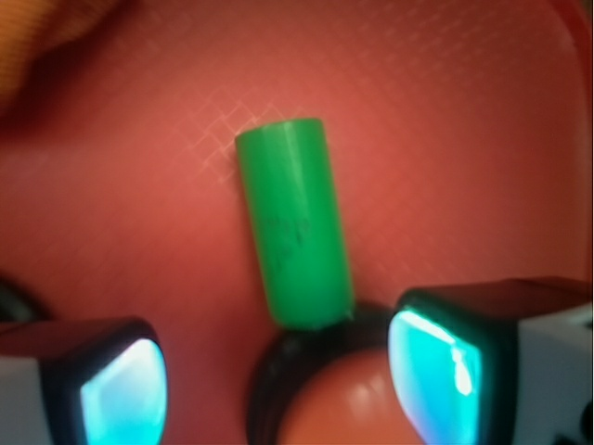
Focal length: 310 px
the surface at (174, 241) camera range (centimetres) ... 11.2
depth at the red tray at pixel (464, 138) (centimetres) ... 13.1
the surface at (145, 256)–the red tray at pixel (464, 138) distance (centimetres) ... 14.1
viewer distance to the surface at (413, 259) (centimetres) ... 13.0
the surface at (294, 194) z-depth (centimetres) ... 8.9
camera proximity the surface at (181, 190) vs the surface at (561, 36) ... surface at (181, 190)
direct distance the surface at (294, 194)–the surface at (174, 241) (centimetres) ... 5.1
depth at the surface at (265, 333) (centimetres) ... 12.0
